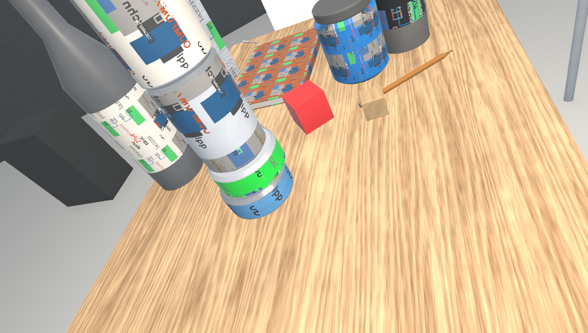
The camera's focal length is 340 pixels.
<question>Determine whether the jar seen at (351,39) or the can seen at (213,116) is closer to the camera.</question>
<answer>The can is nearer the lens.</answer>
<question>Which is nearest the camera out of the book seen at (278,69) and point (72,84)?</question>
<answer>Point (72,84) is in front.</answer>
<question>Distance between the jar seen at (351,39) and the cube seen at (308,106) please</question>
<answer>Around 4.2 inches.</answer>
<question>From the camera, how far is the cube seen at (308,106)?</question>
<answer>It's roughly 17.6 inches from the lens.</answer>
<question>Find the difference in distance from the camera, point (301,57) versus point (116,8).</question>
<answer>My estimate is 14.7 inches.</answer>
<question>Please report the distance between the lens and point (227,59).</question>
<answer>26.5 inches or so.</answer>
